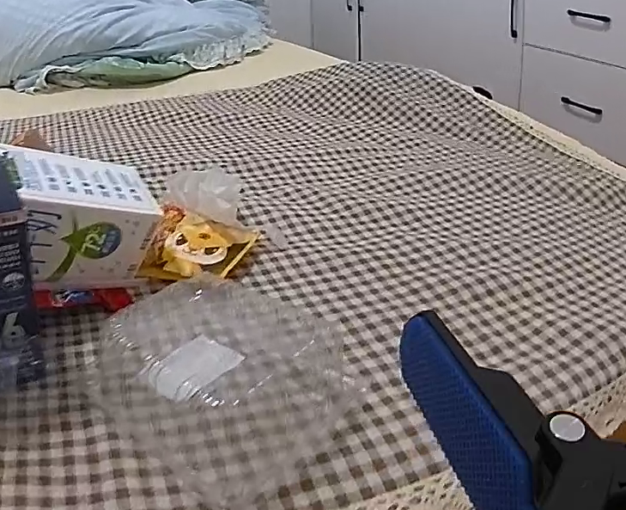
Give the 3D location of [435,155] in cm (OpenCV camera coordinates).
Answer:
(16.1, -12.2, 66.4)

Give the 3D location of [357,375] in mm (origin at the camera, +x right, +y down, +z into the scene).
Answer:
(30, 75, 326)

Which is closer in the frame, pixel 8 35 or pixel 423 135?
pixel 423 135

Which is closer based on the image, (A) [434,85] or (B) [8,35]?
(A) [434,85]

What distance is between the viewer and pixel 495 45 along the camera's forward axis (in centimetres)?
131.0

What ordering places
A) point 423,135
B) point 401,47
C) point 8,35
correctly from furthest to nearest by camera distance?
point 401,47 > point 8,35 > point 423,135

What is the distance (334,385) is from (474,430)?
0.233 m

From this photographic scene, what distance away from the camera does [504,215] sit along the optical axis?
1.693 feet

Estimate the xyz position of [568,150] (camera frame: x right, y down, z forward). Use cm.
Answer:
(35.3, -12.3, 64.9)

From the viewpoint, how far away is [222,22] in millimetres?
1218

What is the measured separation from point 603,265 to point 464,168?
248 millimetres

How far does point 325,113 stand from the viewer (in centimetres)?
81.9

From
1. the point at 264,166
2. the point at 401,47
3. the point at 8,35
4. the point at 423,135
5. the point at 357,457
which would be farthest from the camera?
the point at 401,47

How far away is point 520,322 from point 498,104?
49.6cm

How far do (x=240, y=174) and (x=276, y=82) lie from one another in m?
0.421

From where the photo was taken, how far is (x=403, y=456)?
0.271 metres

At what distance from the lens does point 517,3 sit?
118.6 centimetres

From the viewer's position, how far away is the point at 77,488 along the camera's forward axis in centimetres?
23.1

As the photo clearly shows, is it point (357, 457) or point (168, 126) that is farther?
point (168, 126)

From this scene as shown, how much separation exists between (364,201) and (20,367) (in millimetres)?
362

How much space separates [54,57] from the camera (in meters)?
1.043

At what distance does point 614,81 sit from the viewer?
1001 millimetres

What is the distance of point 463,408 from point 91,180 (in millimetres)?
330
